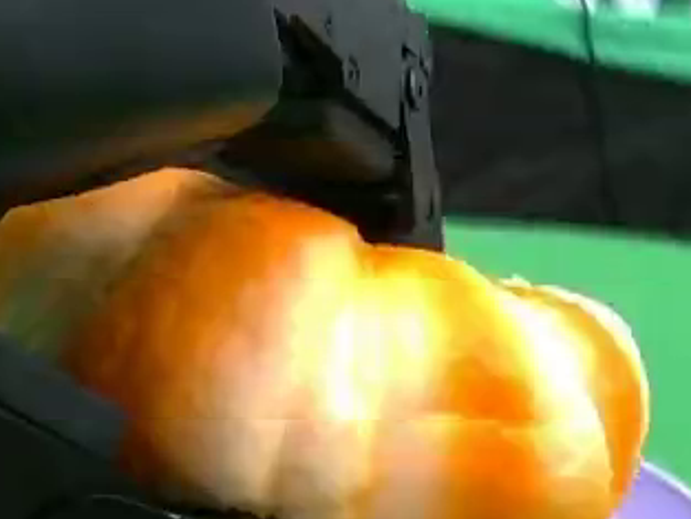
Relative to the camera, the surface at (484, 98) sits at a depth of 89.5 centimetres.
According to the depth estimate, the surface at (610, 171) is 93.0 centimetres from the camera.
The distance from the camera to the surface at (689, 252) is 48.2 centimetres.
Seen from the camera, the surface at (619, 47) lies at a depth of 89.0 centimetres.
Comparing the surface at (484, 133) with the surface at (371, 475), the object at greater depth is the surface at (484, 133).
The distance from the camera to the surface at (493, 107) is 89.9 centimetres.
